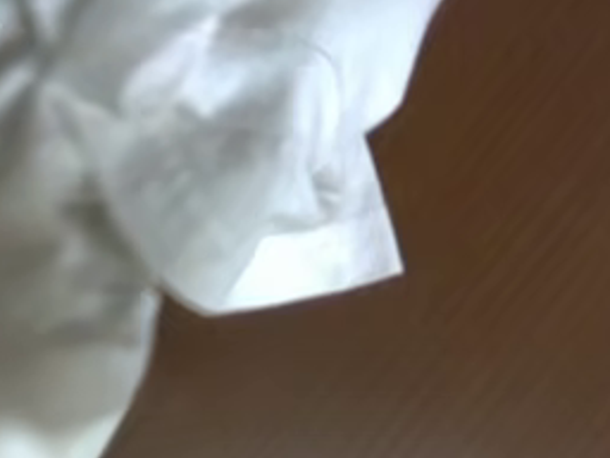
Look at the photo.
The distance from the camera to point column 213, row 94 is 17.9 centimetres.
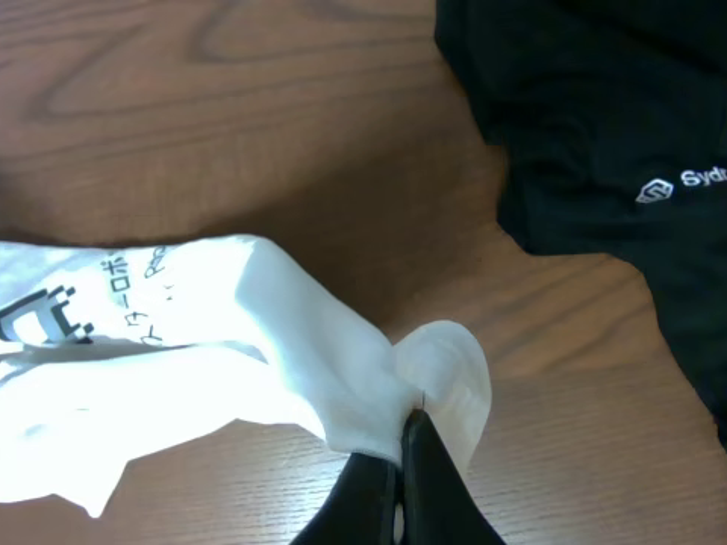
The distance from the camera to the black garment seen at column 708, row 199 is 24.6 centimetres.
